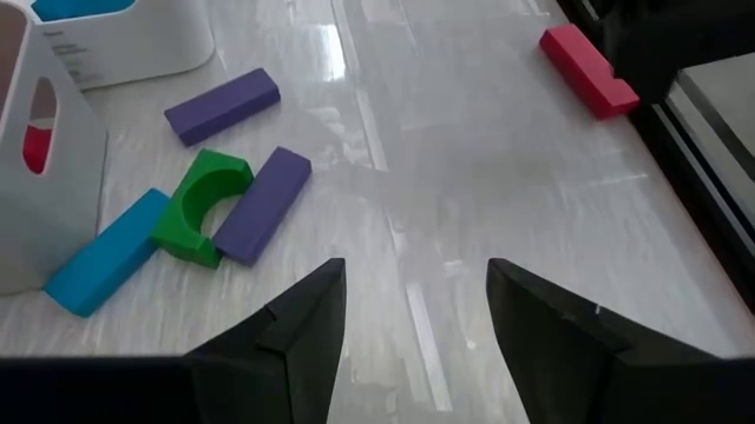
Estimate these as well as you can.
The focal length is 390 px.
**Question:** In standard pixel coordinates, does the blue block located at column 87, row 280 have a larger x-coordinate than the purple block located at column 231, row 101? Return JSON.
**Answer:** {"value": "no"}

**Question:** A lid slides in horizontally and hides the blue block located at column 87, row 280 only after hiding the long red bar-shaped block located at column 604, row 92. From which side of the image does it enter: left or right? Return JSON.
**Answer:** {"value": "right"}

**Question:** To get the long red bar-shaped block located at column 604, row 92 sliding away from the green arch-shaped block located at column 218, row 177, which side of it do I hit, right or left, camera view? Return JSON.
**Answer:** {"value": "left"}

**Question:** If the gripper moves left in the camera's view, relative to the purple block located at column 231, row 101 is it heading toward it or away from it? Return JSON.
**Answer:** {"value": "toward it"}

